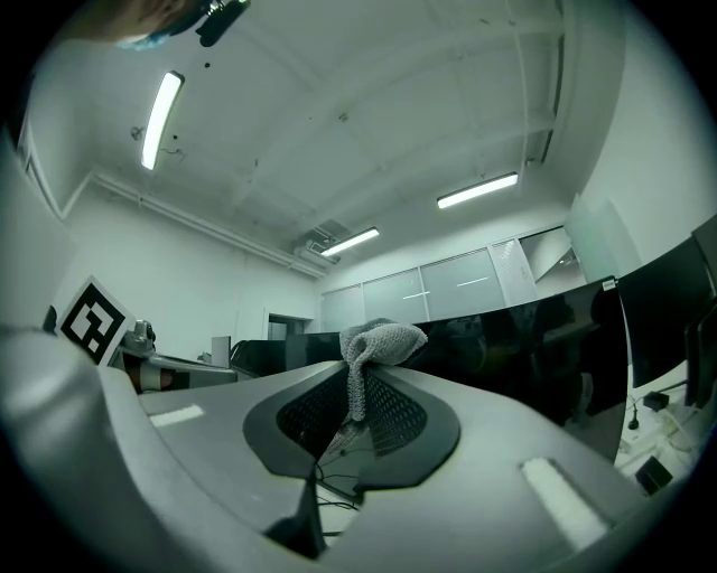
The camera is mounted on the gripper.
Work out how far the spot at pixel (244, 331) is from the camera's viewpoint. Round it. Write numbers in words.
Two hundred fifty-six centimetres.
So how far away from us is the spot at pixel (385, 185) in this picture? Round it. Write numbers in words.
Two hundred forty-six centimetres.
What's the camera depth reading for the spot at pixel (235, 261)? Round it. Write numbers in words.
Two hundred seventy-three centimetres.
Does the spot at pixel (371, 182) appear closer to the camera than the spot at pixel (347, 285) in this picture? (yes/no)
Yes.
